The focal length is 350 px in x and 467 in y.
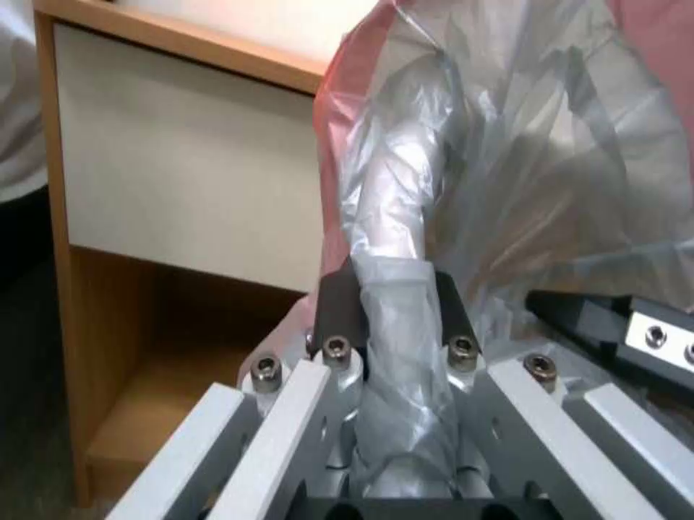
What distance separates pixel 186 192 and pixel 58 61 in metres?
0.119

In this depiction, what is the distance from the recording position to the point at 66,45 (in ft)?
0.916

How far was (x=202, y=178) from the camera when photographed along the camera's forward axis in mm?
320

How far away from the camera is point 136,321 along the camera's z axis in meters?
0.511

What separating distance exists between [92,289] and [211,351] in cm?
24.1

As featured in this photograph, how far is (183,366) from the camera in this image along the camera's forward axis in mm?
559

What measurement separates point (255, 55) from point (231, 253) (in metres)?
0.140

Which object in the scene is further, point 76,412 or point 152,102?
point 76,412

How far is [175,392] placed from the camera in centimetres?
52.2

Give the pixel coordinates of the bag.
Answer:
[395, 217]

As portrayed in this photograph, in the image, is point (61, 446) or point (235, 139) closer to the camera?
point (235, 139)

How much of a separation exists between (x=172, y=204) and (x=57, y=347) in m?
0.444

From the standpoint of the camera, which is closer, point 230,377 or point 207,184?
point 207,184

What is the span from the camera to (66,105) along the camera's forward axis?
0.293m

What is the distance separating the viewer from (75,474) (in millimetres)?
436

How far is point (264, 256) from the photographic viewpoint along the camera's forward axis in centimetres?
34.7

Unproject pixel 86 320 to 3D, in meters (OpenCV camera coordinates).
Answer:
(-0.285, 0.051, 0.385)

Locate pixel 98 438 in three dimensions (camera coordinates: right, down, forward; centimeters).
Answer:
(-31.4, 17.2, 44.4)
